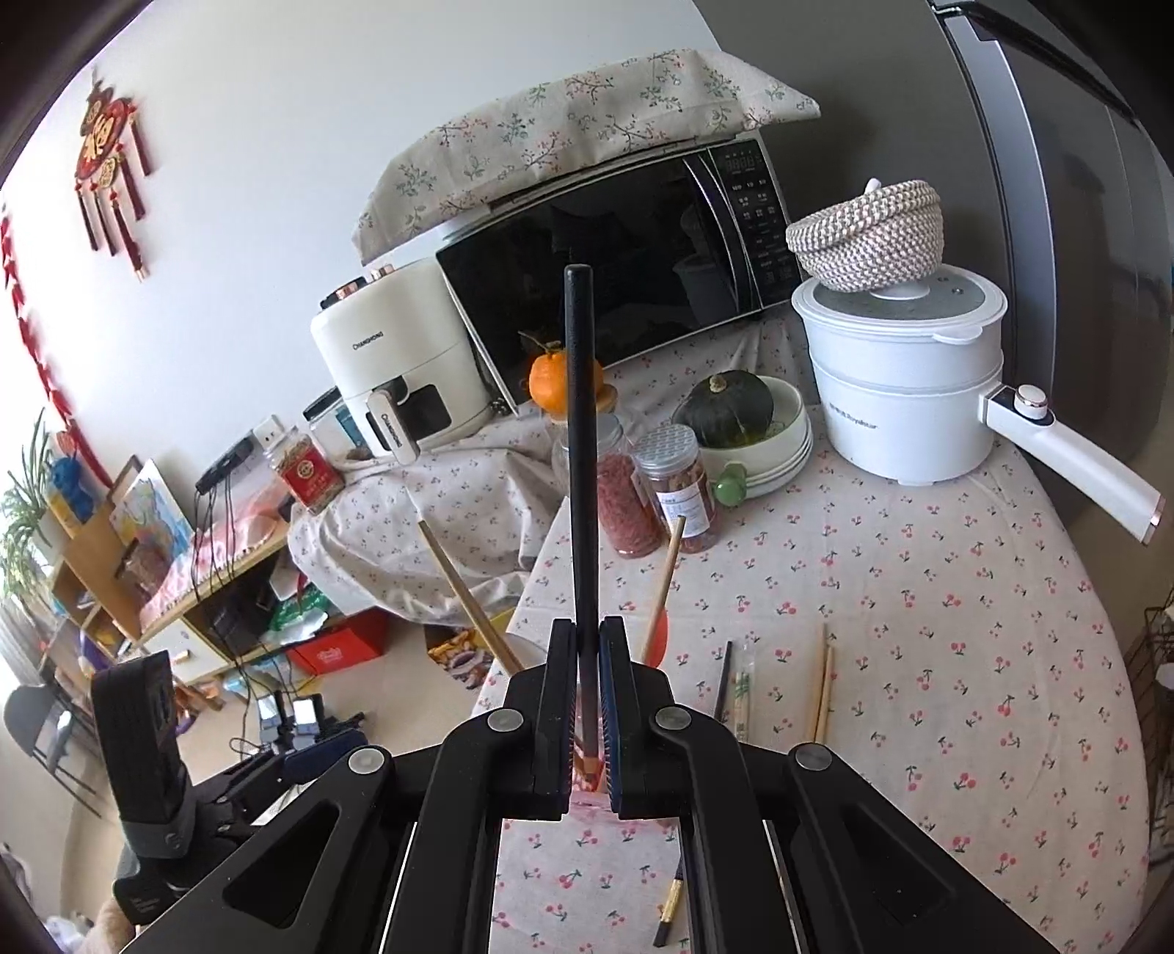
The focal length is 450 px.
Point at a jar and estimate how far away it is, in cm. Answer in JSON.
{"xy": [666, 455], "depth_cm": 38.3}
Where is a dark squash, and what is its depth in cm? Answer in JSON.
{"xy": [727, 409], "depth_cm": 43.6}
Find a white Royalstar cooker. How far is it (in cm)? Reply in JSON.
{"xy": [907, 359], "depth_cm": 29.0}
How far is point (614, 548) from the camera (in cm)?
48.1
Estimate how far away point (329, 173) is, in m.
0.58
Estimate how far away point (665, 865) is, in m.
0.23
